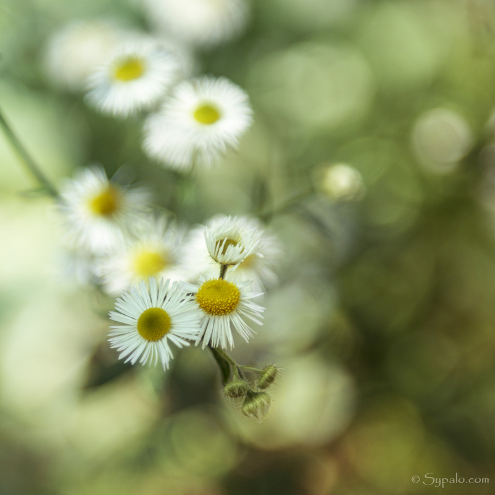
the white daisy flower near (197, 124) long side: 0.023 meters.
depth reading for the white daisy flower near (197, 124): 0.104 meters.
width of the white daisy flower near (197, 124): 0.016 meters.
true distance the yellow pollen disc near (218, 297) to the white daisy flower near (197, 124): 0.038 meters.
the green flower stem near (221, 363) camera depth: 0.086 meters.
